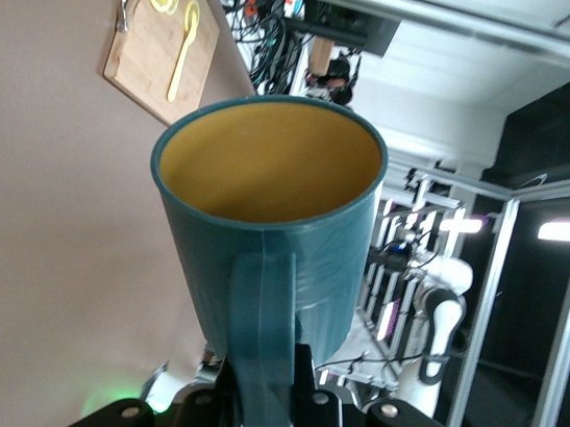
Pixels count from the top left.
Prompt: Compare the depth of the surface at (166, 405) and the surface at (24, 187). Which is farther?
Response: My answer is the surface at (166, 405).

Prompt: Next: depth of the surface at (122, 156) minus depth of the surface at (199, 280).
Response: Around 49.9 centimeters, I think.

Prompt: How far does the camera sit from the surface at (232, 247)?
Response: The depth is 11.8 centimeters.

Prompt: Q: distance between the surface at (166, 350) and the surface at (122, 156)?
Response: ~79.0 centimeters

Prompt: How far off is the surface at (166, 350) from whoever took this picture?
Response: About 123.3 centimeters from the camera.

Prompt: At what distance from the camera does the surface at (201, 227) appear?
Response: Depth: 11.8 centimeters.

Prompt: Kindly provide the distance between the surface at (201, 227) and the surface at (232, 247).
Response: Best guess: 1.1 centimeters.

